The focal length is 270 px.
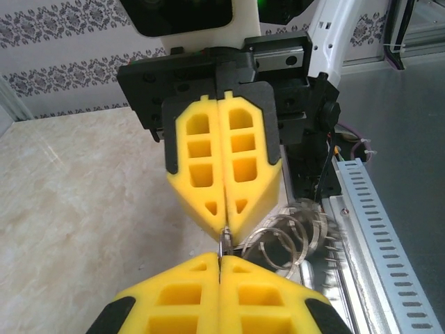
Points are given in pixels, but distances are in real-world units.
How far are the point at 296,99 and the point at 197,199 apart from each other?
8.7cm

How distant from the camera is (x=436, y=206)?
0.370 m

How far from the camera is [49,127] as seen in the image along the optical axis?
71.0 cm

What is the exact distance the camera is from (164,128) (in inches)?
4.91

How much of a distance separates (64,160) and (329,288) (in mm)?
568

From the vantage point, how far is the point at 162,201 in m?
0.464

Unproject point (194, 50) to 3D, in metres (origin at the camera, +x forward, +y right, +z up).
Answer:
(0.146, -0.013, 0.064)

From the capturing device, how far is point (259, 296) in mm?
74

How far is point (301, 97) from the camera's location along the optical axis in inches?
6.16

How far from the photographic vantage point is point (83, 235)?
0.441 metres

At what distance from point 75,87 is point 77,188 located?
379mm

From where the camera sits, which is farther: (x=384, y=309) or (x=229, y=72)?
(x=384, y=309)

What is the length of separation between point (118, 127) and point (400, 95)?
2.034 feet

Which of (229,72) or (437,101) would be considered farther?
(437,101)

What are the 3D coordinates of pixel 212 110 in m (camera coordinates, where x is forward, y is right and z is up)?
(0.124, -0.003, 0.026)

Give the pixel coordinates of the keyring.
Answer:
[305, 223]

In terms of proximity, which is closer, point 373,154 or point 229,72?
point 229,72

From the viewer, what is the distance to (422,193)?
0.388m
